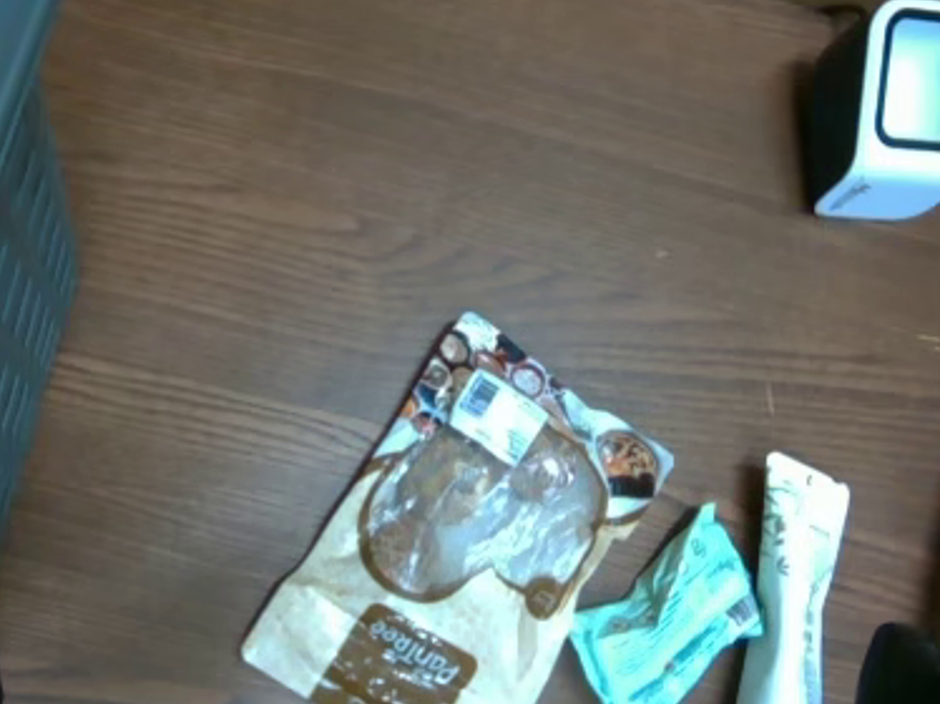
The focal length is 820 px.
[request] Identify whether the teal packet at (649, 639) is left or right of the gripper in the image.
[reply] right
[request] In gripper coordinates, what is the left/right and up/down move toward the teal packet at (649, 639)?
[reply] right by 13.2cm, down by 26.1cm
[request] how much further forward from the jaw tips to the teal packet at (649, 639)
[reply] 27.8cm
